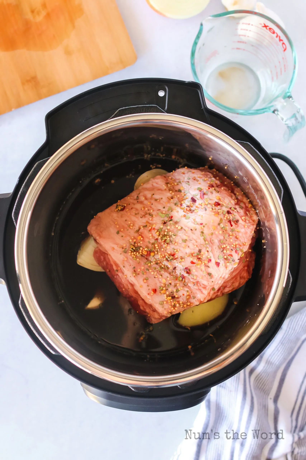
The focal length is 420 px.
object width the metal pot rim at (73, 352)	23.7 cm.
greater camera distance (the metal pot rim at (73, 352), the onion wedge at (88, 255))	The onion wedge.
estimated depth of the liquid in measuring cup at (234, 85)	45.5 cm.
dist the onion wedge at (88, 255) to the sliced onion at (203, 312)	13.1 cm.
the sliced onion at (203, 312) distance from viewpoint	42.7 cm.
